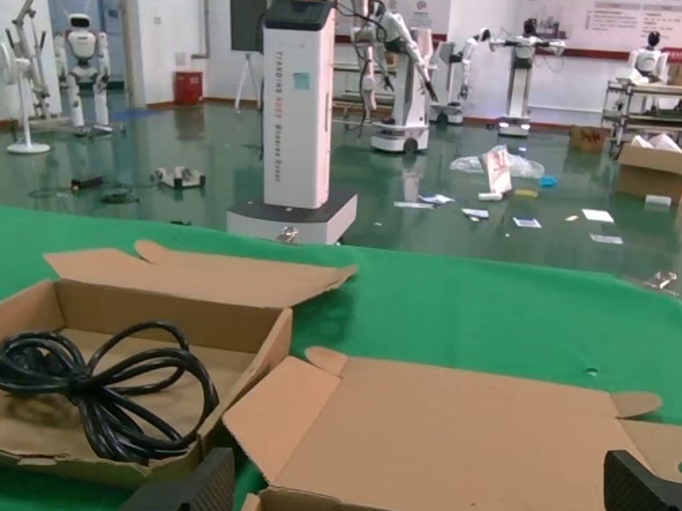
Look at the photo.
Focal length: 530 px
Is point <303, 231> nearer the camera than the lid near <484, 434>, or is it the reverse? lid near <484, 434>
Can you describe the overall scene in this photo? Open cardboard boxes sit on a green-covered table, one of them containing a coiled black cable. Behind the table is a large room with a shiny green floor, where several mostly white robots stand near the walls. Papers and plastic wrapping are scattered on the floor.
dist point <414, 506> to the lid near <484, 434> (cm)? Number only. 12
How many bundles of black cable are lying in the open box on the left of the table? One
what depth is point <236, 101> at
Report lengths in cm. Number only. 723
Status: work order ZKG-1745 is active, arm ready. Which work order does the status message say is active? ZKG-1745
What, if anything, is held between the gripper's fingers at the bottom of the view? Nothing visible
